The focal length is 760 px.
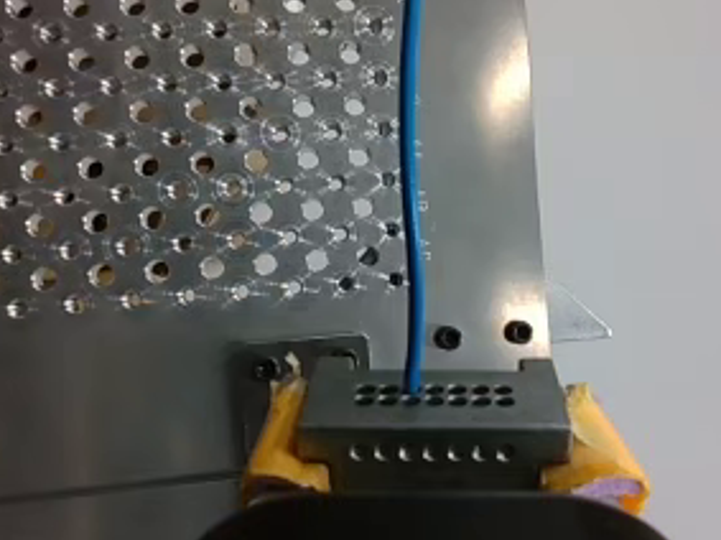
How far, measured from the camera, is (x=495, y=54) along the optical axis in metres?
0.312

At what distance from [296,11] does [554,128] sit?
120 millimetres

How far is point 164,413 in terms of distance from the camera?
29.7cm

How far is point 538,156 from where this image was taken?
0.336 m

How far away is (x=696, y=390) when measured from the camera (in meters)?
0.344

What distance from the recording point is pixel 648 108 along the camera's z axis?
342mm

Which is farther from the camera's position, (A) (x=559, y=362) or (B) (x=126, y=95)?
(A) (x=559, y=362)

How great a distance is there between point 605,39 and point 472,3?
69mm

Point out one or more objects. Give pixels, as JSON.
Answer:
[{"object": "connector", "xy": [429, 411]}]

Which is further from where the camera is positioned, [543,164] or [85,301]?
[543,164]

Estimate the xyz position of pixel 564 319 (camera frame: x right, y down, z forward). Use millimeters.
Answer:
(89, 22, 328)

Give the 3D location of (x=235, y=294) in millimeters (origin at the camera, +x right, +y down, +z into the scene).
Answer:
(-48, 9, 301)

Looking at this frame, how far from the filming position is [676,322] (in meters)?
0.343

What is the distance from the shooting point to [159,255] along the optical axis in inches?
11.77

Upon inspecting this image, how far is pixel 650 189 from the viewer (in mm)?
342

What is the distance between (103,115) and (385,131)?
0.349 ft

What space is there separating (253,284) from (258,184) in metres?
0.038

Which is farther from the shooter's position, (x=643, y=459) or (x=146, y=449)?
(x=643, y=459)
